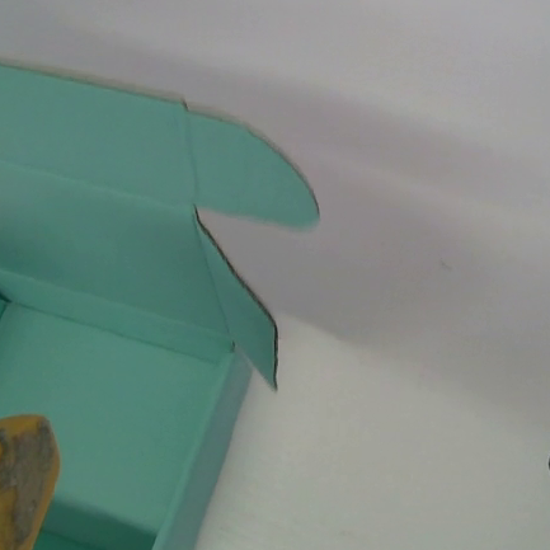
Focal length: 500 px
finger alignment to the lid located at x=62, y=183 ... left 74 millimeters, up 27 millimeters
jaw tips to the lid located at x=62, y=183 forward along the gripper's axis ... 77 millimeters
distance, fingertips to the paper box located at x=102, y=316 ... 193 millimeters
